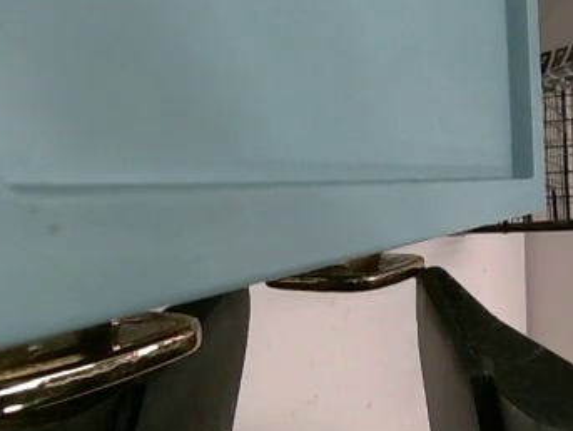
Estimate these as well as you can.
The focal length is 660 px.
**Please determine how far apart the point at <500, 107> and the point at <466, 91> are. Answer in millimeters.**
24 mm

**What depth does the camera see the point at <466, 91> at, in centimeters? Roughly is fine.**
12 cm

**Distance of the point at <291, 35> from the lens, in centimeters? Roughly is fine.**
7 cm

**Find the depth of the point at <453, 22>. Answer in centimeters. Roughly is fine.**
11 cm

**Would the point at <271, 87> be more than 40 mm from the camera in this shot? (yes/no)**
yes

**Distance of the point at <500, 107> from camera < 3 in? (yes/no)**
no

